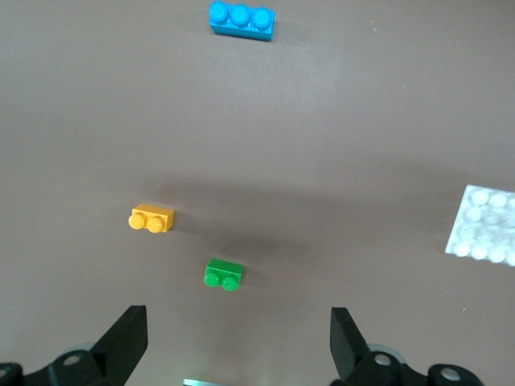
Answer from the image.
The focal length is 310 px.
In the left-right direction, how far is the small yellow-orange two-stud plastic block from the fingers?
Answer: left 16 centimeters
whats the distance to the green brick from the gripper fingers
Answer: 39 centimeters
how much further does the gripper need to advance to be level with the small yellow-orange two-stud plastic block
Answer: 36 centimeters
